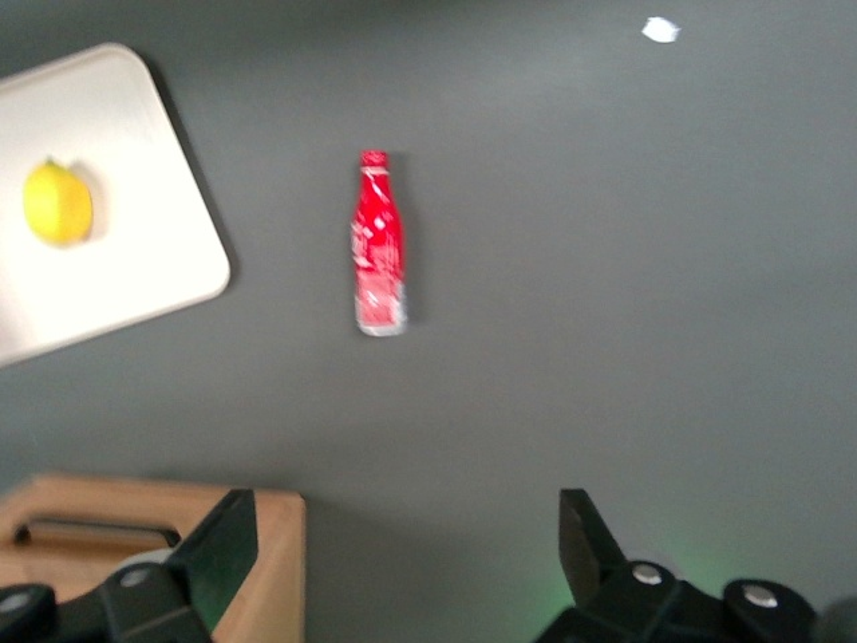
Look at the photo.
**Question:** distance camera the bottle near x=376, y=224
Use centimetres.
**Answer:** 53.3 centimetres.

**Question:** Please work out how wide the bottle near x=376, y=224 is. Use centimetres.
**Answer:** 5.3 centimetres.

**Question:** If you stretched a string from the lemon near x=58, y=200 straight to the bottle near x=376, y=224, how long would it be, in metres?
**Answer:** 0.317 metres.

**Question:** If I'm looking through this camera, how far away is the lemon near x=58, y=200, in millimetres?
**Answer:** 509 millimetres.

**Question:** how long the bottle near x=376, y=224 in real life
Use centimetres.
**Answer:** 19.4 centimetres.

